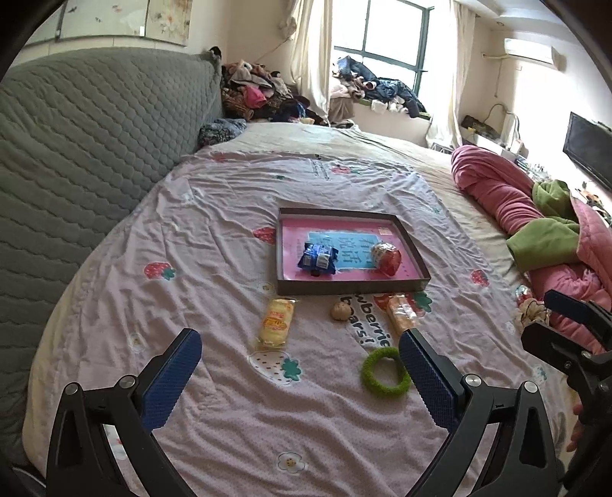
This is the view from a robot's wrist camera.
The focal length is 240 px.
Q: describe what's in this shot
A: A bedroom seen from a gripper camera, with a shallow tray and several small items laid out on a bed, including wrapped packets and a fuzzy green ring.
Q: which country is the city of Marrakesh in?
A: Marrakesh is in Morocco.
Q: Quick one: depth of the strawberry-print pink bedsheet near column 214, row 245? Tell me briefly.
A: 0.482 m.
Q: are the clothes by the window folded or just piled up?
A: They're piled up in a messy heap.
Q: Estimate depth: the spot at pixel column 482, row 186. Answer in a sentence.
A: It's about 0.766 m away.
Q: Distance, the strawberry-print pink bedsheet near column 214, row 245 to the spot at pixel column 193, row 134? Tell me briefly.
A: Approximately 0.877 m.
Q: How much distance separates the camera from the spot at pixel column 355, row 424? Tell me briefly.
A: 0.246 m from the camera.
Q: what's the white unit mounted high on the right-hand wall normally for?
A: Cooling or heating the room
